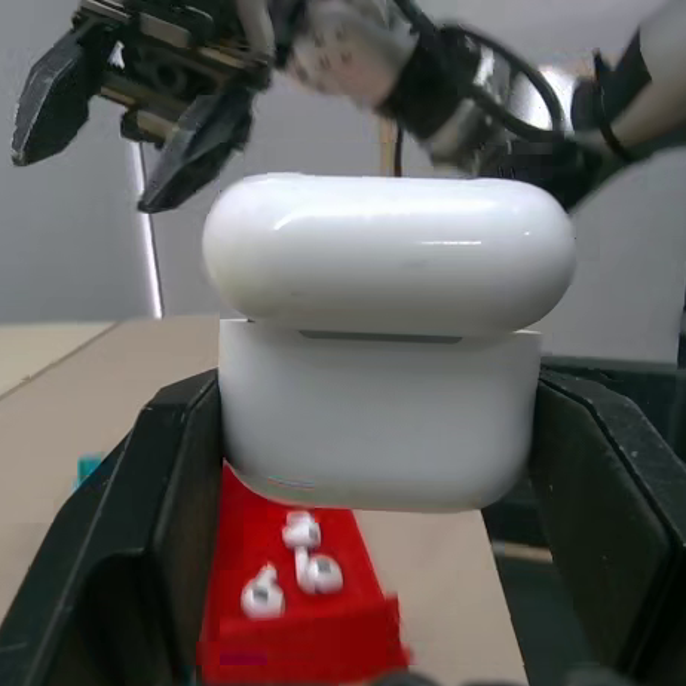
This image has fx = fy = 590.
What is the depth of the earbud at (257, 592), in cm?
22.7
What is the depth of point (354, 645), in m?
0.20
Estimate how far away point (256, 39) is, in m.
0.21
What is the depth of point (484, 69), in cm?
31.6
